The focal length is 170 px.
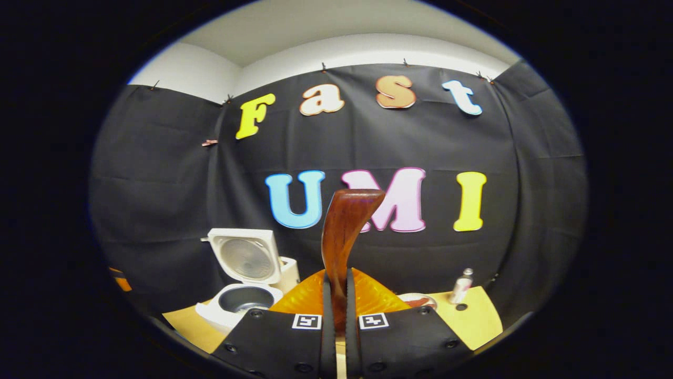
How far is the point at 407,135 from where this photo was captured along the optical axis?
2.159 feet

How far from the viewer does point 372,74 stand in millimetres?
694

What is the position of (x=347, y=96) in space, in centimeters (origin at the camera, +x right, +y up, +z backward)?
(5.2, 56.5, -72.6)

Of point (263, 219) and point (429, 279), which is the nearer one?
point (429, 279)

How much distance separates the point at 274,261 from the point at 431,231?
0.631 m

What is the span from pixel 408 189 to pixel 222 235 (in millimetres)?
710

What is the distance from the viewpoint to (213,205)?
861 mm

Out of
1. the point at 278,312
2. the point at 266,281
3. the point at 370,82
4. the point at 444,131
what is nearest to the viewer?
the point at 278,312

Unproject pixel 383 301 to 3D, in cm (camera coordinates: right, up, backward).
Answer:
(2.8, -7.4, -7.8)

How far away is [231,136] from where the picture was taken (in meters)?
0.882

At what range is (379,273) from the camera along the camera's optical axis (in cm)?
69.4

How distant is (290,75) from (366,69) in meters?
0.499

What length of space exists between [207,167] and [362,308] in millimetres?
1256

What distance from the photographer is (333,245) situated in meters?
0.102

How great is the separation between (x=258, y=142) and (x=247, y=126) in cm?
16.6

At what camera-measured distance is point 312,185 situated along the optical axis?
2.546 ft

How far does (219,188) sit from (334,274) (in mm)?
1070

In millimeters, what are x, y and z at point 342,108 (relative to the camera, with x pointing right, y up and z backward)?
(22, 482, -740)

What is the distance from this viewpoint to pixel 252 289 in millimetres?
430

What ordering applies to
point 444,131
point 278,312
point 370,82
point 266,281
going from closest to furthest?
point 278,312, point 266,281, point 444,131, point 370,82

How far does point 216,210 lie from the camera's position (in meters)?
0.862

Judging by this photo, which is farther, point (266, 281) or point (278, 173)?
point (278, 173)
